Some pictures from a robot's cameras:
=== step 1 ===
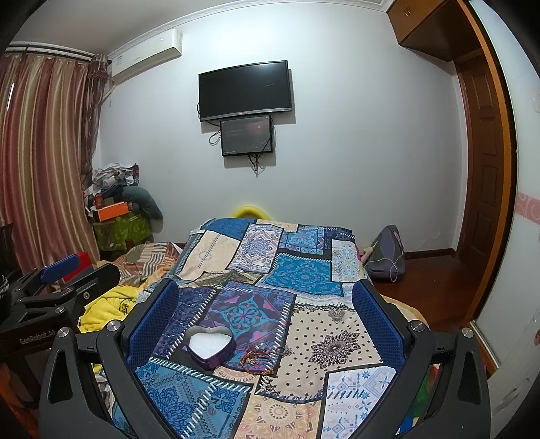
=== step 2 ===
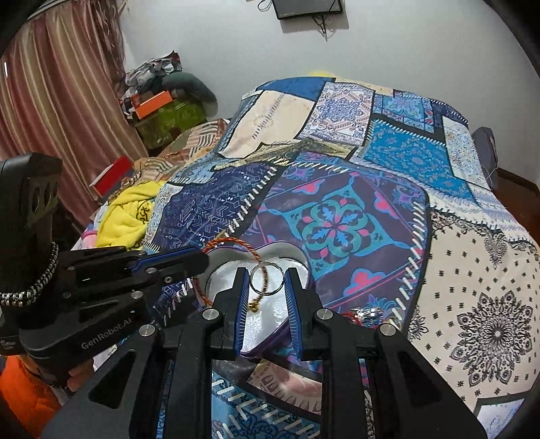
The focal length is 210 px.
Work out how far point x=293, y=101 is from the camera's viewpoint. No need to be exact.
2 ft
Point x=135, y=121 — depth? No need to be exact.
4 ft
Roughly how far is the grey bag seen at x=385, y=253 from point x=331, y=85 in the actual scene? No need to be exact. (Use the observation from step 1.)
5 ft
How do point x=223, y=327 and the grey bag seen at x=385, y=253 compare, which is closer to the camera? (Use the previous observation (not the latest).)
point x=223, y=327
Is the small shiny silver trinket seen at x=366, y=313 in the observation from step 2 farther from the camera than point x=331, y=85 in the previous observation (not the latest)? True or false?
false
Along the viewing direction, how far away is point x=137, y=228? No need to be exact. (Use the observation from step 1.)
5 ft
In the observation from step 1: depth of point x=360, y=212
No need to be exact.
5 ft
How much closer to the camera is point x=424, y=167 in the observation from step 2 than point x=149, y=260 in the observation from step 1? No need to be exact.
3 ft
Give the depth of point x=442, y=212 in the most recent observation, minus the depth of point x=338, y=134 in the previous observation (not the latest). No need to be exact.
-4 ft
